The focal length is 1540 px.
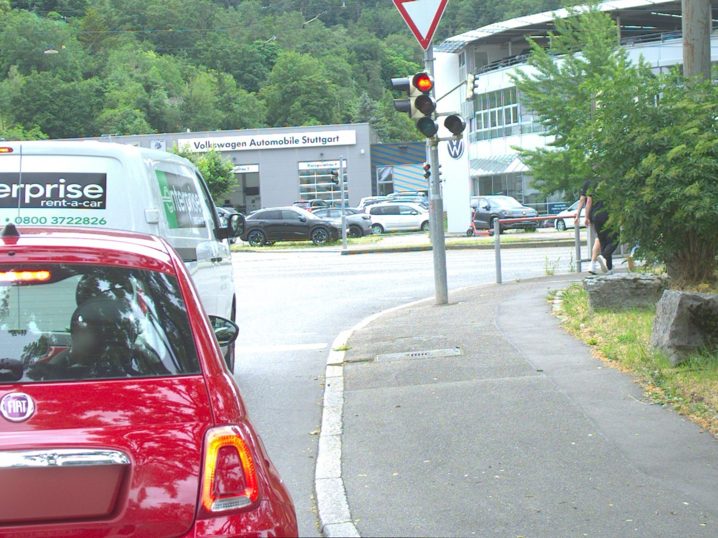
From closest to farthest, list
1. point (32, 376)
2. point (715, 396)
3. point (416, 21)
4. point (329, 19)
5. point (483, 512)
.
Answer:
point (32, 376), point (483, 512), point (715, 396), point (416, 21), point (329, 19)

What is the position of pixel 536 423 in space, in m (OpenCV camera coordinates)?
(1.13, 0.98, 9.82)

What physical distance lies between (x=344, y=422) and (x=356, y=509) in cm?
280

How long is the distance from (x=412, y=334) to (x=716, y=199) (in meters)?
4.20

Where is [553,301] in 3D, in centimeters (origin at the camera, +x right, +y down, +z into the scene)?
(236, 39, 1868)

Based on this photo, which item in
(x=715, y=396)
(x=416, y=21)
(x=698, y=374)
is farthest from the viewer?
(x=416, y=21)

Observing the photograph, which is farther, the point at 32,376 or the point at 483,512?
the point at 483,512

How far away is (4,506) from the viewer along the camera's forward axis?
4120mm

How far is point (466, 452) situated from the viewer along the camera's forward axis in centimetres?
898

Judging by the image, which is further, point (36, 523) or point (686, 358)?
point (686, 358)

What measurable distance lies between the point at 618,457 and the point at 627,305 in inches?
279

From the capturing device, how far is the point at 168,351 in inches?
181

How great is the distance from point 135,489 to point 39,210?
5.22 m

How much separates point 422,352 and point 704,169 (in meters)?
5.42

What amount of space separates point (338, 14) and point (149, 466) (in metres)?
32.1

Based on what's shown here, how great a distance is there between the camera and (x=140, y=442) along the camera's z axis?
4.21 meters

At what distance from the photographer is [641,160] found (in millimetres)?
18529

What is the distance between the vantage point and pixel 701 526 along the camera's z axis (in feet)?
22.8

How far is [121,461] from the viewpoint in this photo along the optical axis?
4.16 meters

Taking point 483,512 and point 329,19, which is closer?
point 483,512

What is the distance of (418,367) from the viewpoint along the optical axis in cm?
1294

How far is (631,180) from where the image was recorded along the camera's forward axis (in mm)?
18395

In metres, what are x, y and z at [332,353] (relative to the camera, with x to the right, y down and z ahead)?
(-0.27, 0.85, 15.60)
